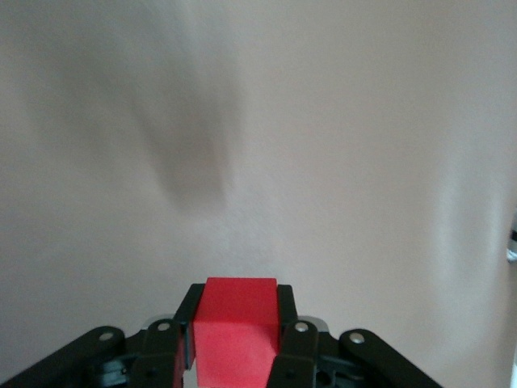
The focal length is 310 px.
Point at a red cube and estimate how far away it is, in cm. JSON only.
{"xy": [236, 321], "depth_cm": 12.5}
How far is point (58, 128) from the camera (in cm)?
19.9
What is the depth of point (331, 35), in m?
0.211
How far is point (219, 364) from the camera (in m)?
0.128
